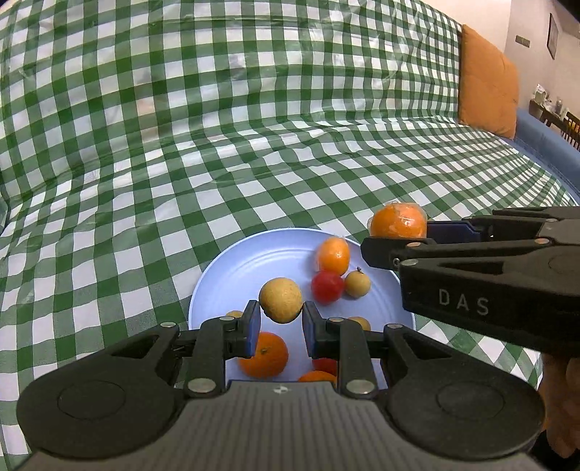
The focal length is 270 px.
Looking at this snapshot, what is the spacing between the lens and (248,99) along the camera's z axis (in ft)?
1.61

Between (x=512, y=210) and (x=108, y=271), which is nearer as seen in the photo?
(x=512, y=210)

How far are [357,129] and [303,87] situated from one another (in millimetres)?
151

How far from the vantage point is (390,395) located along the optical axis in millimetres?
54

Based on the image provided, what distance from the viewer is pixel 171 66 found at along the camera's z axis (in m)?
0.38

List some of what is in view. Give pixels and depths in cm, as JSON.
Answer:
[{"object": "orange cushion", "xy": [488, 83], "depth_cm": 67.9}, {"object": "wrapped mandarin", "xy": [334, 255], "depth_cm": 26.0}, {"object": "green-and-white checked cloth", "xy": [181, 163], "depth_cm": 40.9}, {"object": "pale blue plate", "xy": [232, 268], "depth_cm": 26.3}, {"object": "red cherry tomato", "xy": [327, 287], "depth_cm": 24.5}, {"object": "small tan longan-like fruit", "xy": [280, 299], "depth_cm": 14.6}]

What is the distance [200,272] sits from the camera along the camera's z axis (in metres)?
0.28

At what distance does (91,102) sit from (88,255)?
286 mm

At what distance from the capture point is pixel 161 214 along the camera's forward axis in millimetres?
327

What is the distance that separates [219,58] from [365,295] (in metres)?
0.48

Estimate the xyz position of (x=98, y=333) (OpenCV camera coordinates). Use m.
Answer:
(-0.183, 0.090, 0.210)

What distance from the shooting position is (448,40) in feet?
2.04

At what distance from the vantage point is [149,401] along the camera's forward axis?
5.0cm

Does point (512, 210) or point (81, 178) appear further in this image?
point (81, 178)

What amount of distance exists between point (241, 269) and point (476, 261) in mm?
220

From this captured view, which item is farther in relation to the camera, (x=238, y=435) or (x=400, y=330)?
(x=400, y=330)

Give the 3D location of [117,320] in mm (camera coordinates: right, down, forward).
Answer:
(-165, 78, 225)

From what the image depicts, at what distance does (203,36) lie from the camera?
376 millimetres
